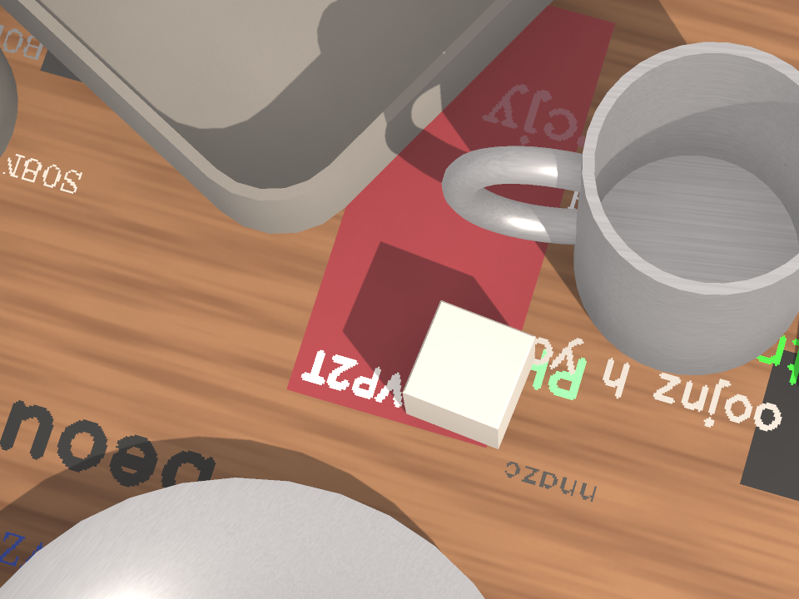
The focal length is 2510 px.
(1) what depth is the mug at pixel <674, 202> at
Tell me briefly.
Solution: Looks like 28.1 inches.
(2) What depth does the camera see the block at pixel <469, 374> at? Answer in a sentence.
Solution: It's 26.7 inches away.
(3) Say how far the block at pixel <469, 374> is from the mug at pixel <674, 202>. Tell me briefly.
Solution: Approximately 3.3 inches.
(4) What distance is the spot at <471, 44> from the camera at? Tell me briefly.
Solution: Roughly 27.6 inches from the viewpoint.
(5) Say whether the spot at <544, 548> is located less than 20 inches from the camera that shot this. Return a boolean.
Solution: false
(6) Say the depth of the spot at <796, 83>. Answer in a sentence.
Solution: I'd estimate 24.9 inches.
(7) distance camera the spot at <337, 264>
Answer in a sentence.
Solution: Its depth is about 28.2 inches.
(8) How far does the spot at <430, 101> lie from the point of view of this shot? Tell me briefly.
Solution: 28.0 inches from the camera.
